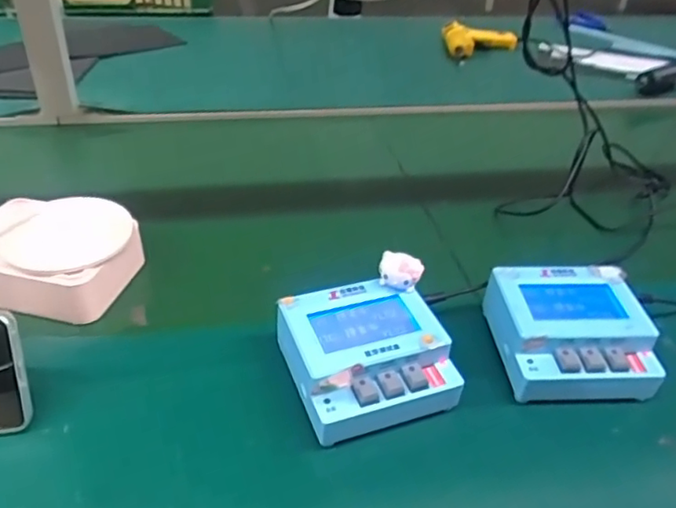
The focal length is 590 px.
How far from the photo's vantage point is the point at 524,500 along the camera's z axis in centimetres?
35.7

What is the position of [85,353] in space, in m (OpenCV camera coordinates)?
(-0.180, 0.071, 0.424)

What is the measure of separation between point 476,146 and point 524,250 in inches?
4.92

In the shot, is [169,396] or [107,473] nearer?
[107,473]

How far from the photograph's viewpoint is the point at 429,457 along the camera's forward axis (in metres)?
0.380

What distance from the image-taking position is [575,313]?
1.414 feet

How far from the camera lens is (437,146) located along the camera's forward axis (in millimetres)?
690

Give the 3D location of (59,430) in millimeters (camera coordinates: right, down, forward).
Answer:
(-178, 113, 381)

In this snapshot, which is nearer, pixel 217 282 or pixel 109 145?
pixel 217 282

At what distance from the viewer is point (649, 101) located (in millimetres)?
926

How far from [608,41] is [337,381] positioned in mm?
1062

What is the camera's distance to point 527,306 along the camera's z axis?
43.1 centimetres

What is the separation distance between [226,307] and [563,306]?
0.881 feet

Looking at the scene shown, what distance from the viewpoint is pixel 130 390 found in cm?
40.5

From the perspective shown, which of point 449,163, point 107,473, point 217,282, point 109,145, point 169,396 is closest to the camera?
point 107,473

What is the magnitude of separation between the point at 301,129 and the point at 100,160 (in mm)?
264

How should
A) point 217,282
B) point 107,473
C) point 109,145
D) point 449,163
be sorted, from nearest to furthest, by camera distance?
point 107,473
point 217,282
point 449,163
point 109,145

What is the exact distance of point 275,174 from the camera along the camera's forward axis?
80.8cm

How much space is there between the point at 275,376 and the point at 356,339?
0.066m

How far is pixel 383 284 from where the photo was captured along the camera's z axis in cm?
43.5

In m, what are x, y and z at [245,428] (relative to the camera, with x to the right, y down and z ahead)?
(-0.060, 0.113, 0.388)

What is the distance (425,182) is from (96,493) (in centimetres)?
46.5

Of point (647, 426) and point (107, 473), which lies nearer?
point (107, 473)
